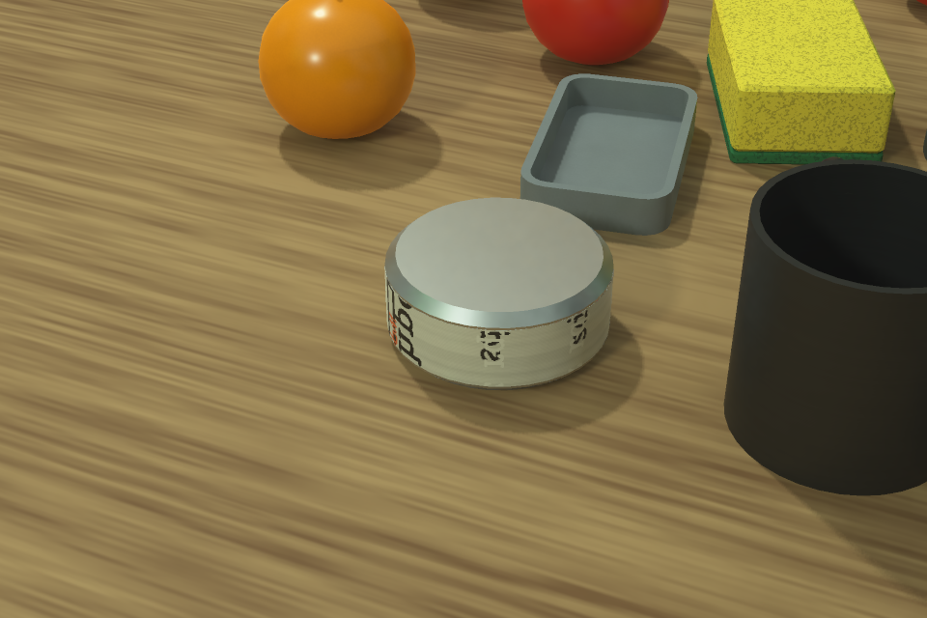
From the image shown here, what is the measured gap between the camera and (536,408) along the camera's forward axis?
0.507 metres

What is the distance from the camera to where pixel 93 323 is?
549 millimetres

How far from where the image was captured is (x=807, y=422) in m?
0.459

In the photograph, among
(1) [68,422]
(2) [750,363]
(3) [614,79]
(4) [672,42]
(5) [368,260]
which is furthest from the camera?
(4) [672,42]

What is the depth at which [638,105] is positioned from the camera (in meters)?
0.682

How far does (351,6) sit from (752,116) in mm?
185

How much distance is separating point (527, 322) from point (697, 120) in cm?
22.9

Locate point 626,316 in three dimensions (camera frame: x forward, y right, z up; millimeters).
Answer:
(552, 63, -3)

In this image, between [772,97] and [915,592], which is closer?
[915,592]

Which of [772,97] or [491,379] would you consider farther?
[772,97]

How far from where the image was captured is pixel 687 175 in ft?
2.101

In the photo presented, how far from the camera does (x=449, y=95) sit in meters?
0.704

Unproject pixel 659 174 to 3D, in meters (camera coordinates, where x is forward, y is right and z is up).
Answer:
(0.635, 0.087, 0.060)

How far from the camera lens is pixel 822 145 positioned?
641 millimetres

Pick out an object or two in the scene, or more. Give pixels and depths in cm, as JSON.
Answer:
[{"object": "can", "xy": [498, 293], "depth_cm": 50.4}, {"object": "mug", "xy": [831, 337], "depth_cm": 43.8}]

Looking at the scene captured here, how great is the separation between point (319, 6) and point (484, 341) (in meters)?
0.211

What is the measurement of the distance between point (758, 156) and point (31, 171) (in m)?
0.330

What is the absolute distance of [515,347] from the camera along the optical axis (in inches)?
19.65
